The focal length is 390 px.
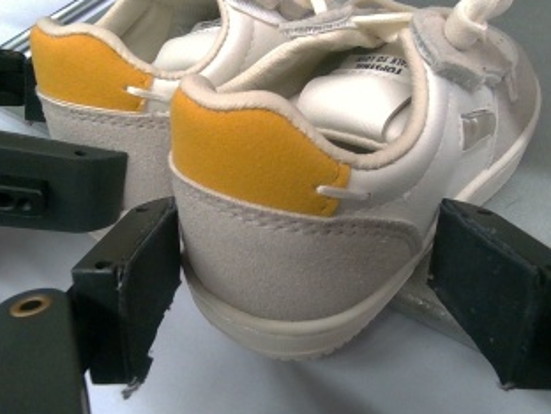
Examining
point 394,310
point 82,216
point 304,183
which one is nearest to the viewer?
point 304,183

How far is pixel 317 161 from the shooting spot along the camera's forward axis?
2.59 inches

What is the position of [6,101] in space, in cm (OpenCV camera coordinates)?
(-10.3, -4.0, 14.3)

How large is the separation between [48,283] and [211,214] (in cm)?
10.3

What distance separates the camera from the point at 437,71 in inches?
3.57

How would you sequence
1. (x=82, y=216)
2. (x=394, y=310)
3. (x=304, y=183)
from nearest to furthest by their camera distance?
(x=304, y=183), (x=82, y=216), (x=394, y=310)

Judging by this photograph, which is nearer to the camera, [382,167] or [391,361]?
[382,167]

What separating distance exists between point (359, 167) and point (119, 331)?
5.6 cm

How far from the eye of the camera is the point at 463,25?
9.3 centimetres

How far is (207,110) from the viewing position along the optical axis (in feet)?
0.214

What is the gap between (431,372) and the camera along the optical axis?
4.37 inches

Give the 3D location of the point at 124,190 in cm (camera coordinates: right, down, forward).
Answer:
(-4.5, -0.5, 11.3)

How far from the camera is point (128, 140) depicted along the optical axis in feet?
0.352

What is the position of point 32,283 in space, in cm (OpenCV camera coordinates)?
(-9.8, 3.1, 15.2)

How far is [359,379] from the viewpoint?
0.113 m

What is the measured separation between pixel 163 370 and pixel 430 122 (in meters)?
0.107

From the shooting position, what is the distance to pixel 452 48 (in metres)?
0.094

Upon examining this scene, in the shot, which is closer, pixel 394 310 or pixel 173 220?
pixel 173 220

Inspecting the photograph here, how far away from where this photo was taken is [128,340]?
68 mm

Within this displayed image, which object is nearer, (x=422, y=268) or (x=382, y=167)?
(x=382, y=167)

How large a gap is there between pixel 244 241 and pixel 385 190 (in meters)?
0.033

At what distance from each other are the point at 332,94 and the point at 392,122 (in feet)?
0.059

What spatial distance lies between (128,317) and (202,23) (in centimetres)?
10.9
